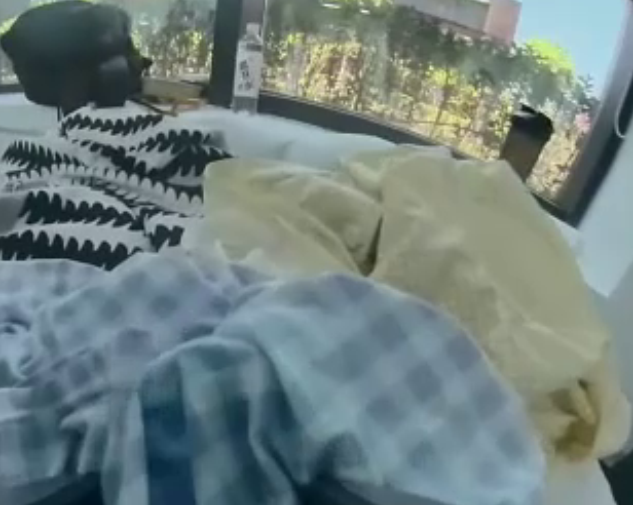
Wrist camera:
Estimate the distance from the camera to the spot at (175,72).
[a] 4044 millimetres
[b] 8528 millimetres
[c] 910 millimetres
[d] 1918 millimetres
c
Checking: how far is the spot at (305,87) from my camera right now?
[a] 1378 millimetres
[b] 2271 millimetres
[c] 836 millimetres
c
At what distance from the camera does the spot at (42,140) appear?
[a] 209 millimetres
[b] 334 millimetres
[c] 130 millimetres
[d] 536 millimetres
b
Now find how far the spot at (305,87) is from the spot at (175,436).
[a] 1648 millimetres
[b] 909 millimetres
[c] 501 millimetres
b
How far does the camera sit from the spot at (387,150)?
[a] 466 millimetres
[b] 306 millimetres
b
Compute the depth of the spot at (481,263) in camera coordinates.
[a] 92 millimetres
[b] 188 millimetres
b
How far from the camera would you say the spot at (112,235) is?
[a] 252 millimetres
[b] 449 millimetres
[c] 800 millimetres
a
